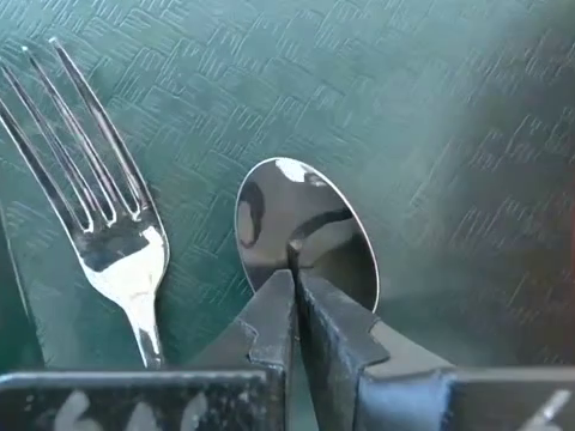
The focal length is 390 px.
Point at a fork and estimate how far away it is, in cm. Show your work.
Position in the image: (108, 217)
Opposite edges: (59, 218), (138, 172)
Size in pixels = sqrt((138 - 59)^2 + (218 - 172)^2) = 91 px
True size ≈ 2.7 cm
Depth = focal length * true size / size in pixels = 390 * 2.7 / 91 = 11.6 cm
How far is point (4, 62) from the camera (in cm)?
11.7
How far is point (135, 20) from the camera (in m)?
0.119
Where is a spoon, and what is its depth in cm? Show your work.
Position in the image: (300, 232)
Opposite edges: (235, 217), (369, 241)
Size in pixels = sqrt((369 - 235)^2 + (241 - 217)^2) = 136 px
True size ≈ 4.1 cm
Depth = focal length * true size / size in pixels = 390 * 4.1 / 136 = 11.8 cm
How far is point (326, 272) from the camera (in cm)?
11.7
